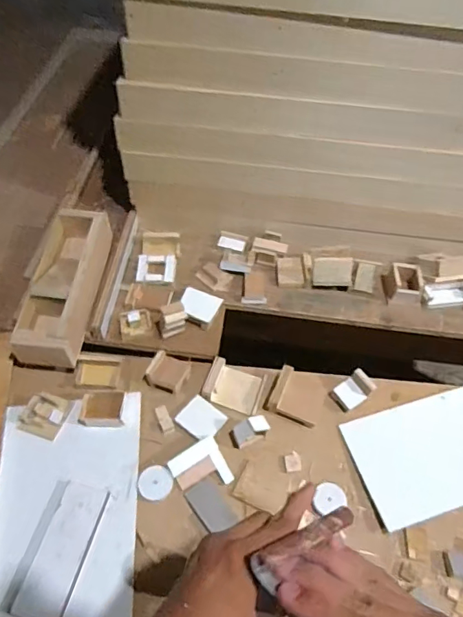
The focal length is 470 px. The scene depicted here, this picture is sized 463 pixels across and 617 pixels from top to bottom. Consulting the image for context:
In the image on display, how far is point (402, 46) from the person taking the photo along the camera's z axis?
2.948 feet

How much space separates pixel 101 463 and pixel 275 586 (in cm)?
54.8

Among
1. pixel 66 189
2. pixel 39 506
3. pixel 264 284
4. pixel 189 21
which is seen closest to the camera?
pixel 39 506

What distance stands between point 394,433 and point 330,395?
0.13m

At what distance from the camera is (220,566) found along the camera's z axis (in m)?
0.31

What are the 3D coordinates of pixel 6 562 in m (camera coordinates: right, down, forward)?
(-0.333, 0.375, 0.694)

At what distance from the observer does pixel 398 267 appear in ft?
3.23

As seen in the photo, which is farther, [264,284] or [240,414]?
[264,284]

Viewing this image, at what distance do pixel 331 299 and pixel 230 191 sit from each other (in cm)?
32.8

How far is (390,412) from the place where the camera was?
2.807 feet

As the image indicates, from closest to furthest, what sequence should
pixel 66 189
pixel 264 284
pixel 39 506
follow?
pixel 39 506 < pixel 264 284 < pixel 66 189

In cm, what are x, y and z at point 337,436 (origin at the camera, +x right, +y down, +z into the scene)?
(18.9, 22.8, 83.8)

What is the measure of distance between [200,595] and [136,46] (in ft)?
2.68

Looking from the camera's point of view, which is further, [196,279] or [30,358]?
[196,279]

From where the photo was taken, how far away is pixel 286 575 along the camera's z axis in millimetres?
296

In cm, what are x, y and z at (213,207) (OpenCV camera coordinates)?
(-4.0, -22.6, 105.6)

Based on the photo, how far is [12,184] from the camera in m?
1.11

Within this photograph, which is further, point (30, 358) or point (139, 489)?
point (30, 358)

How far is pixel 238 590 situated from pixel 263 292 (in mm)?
720

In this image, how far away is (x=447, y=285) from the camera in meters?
0.98

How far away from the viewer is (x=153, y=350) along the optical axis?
0.90 meters

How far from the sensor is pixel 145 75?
0.84 meters

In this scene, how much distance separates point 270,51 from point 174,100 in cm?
20.6
